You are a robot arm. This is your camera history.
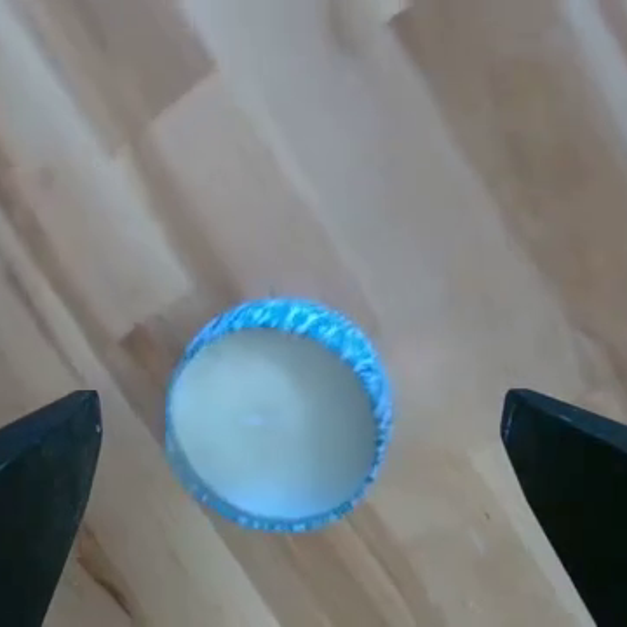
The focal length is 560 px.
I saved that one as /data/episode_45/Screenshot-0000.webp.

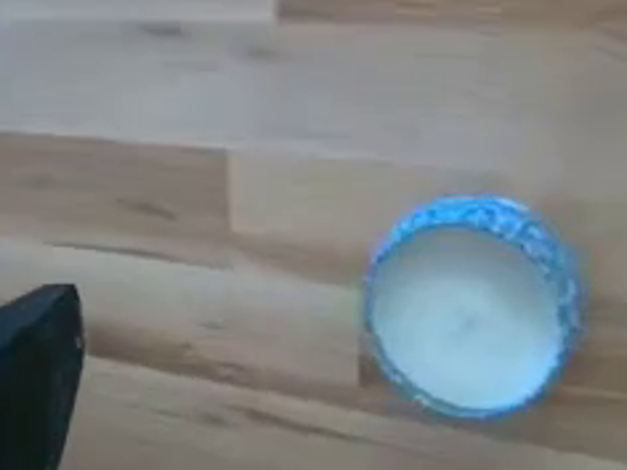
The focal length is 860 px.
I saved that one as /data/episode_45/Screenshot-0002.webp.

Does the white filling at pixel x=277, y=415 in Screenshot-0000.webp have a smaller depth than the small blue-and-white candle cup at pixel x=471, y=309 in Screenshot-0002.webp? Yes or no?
Yes

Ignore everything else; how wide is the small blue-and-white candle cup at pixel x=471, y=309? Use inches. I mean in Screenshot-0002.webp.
Roughly 2.5 in

